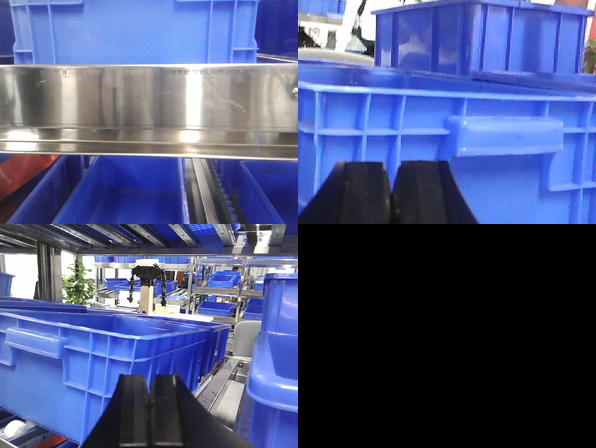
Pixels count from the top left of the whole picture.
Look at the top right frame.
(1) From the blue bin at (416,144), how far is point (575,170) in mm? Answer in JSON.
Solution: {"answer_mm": 180}
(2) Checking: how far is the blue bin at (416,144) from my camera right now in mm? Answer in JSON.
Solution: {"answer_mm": 325}
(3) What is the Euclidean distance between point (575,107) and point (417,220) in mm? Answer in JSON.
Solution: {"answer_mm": 349}
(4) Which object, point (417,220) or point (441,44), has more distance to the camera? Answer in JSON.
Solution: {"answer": "point (441,44)"}
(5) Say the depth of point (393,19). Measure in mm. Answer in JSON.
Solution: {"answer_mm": 1125}
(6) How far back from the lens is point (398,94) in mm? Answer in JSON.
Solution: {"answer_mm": 305}
